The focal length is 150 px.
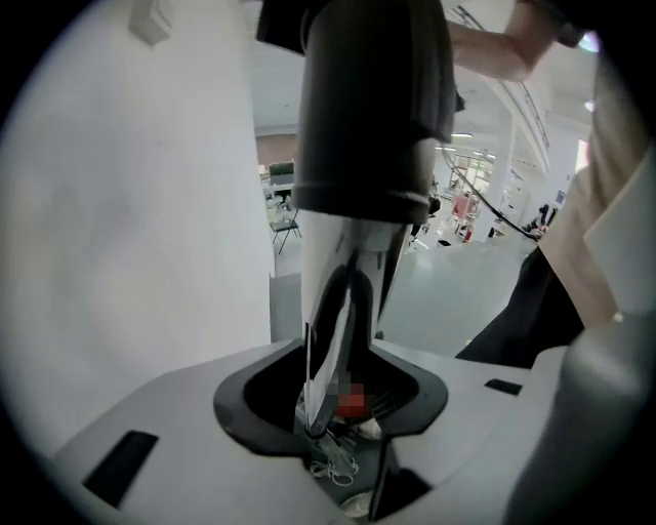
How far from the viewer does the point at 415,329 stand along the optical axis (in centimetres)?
99.2

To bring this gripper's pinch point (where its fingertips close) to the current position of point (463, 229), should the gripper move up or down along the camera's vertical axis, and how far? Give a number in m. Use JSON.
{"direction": "up", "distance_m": 0.767}

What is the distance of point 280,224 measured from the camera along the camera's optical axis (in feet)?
7.394

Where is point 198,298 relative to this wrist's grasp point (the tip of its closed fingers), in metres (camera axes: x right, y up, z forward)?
(-0.296, -0.027, 0.169)

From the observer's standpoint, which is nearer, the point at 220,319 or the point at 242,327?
the point at 220,319

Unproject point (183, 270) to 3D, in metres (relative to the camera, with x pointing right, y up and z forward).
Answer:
(-0.292, -0.015, 0.246)

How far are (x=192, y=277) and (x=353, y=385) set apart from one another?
36.7cm

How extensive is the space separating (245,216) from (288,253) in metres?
1.405

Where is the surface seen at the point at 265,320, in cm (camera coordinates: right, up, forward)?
(-40.1, -37.1, 92.2)

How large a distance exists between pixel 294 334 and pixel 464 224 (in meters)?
3.755

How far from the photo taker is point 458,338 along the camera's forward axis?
88.0 cm

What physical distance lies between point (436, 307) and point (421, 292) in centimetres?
18.8

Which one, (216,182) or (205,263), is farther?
(216,182)

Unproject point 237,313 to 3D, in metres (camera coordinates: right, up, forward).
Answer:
(-0.324, -0.180, 0.490)

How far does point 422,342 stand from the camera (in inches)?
35.48

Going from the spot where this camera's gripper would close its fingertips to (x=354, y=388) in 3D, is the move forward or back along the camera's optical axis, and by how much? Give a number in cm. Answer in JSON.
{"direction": "back", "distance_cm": 2.1}

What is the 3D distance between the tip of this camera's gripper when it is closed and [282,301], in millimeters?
1248

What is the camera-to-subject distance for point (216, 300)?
0.363 meters

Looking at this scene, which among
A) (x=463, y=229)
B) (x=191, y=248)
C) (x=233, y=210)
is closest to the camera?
(x=191, y=248)

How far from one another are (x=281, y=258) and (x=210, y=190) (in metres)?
1.784

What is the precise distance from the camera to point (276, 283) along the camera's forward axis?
4.721 ft

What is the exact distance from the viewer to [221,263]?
447 millimetres

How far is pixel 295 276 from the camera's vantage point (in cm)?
154.1

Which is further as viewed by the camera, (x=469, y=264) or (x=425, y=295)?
(x=469, y=264)

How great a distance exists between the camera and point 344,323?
7.4 cm

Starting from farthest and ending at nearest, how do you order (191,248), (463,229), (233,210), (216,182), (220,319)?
(463,229) → (233,210) → (216,182) → (220,319) → (191,248)

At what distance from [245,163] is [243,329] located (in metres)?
1.146
